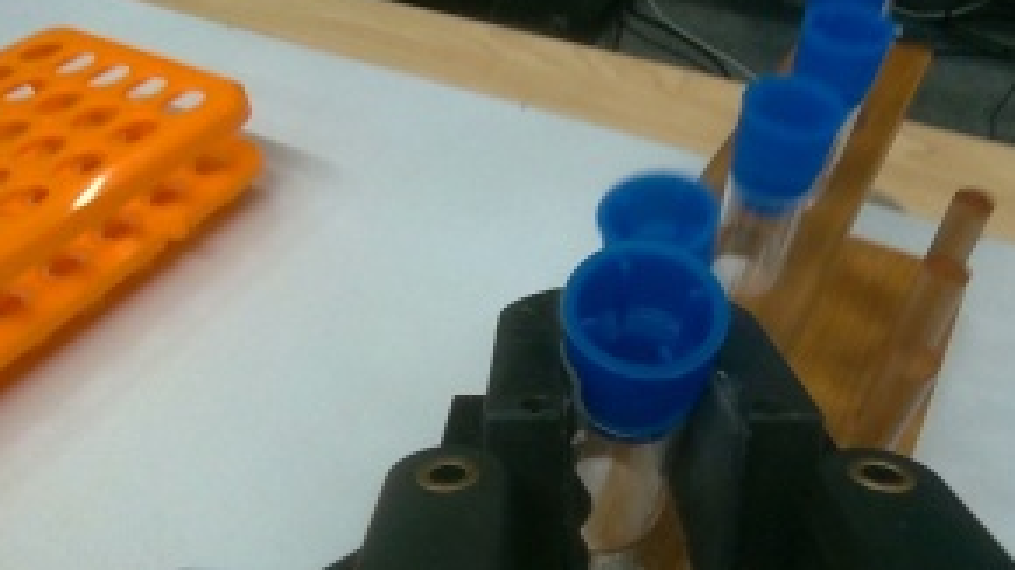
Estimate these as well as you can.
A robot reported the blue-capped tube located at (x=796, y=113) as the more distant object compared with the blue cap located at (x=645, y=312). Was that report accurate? Yes.
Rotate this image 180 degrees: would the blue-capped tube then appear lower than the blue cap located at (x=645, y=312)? Yes.
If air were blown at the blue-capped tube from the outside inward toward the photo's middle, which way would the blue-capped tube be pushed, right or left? Left.
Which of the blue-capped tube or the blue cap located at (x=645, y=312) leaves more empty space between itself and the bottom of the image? The blue-capped tube.
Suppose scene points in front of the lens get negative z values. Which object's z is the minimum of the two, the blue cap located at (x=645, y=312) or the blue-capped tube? The blue-capped tube.
